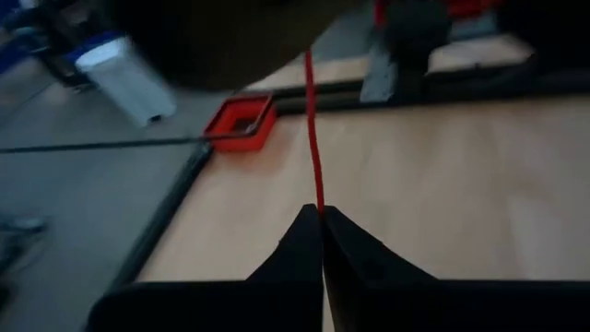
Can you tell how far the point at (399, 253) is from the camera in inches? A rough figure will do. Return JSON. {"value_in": 13}
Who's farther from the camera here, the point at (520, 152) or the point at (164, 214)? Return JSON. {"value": "point at (164, 214)"}
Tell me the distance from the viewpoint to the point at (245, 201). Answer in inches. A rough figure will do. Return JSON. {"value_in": 18}
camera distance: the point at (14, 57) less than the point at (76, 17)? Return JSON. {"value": false}
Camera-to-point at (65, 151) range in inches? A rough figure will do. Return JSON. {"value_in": 102}
